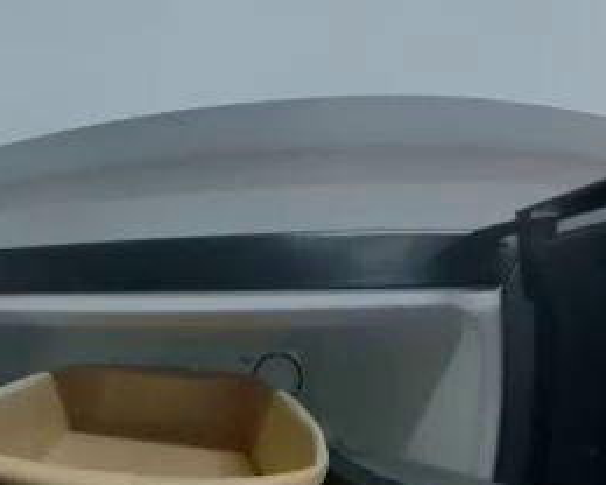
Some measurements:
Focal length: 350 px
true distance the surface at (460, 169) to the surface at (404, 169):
10.5 centimeters.
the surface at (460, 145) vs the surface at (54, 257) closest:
The surface at (54, 257).
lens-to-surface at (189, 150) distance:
55.5 centimeters.
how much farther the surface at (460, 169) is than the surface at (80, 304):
52.2 centimeters.
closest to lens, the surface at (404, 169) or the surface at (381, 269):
The surface at (381, 269).
